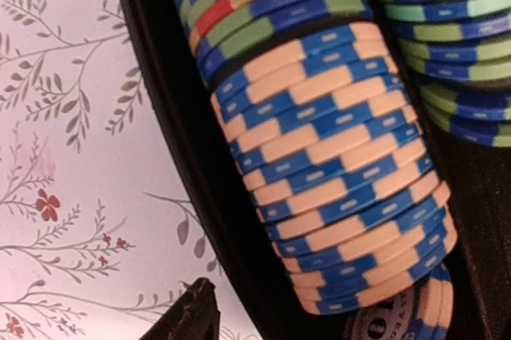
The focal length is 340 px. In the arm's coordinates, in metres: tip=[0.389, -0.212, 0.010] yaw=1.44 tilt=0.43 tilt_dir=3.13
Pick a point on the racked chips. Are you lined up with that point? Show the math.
Racked chips: pixel (336, 178)
Spot straight below the gripper: (304, 295)
Offset right in the image ~ 0.008 m
Offset up in the image ~ 0.043 m
Image right, in the arm's axes = (cos(yaw), sin(yaw)) = (cos(1.44), sin(1.44)) = (0.130, 0.991)
Image up, in the arm's axes = (-sin(yaw), cos(yaw)) = (-0.991, 0.130)
Move = offset right * image right + offset up * image up = 0.008 * (0.130, 0.991) + 0.043 * (-0.991, 0.130) = (-0.042, 0.014) m
New position = tip + move = (0.389, -0.212) + (-0.042, 0.014) = (0.347, -0.198) m
Length of the move = sqrt((-0.042)**2 + 0.014**2) = 0.044 m
Lined up (within 0.02 m)? 0.044 >= 0.02, so no
